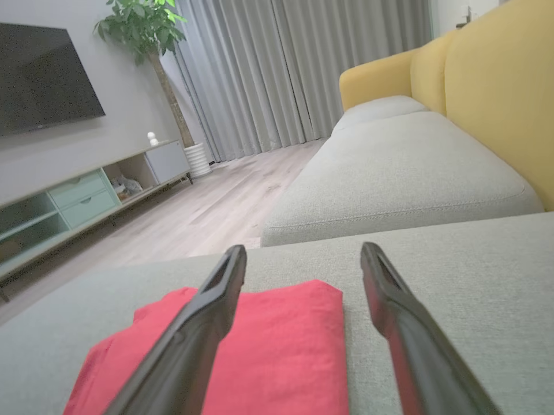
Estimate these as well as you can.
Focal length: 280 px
(1) Let me know the depth of the spot at x=41, y=215. (in m)
Solution: 1.92 m.
(2) what is distance of the spot at x=479, y=185 to the camera
(in m)
Solution: 0.49 m.
(3) Is the spot at x=51, y=87 nearer the camera than the spot at x=0, y=237, or is it the reverse?
Solution: The spot at x=0, y=237.
(4) Which is farther from the spot the photo was taken from, the spot at x=60, y=106 or the spot at x=520, y=138?
Solution: The spot at x=60, y=106.
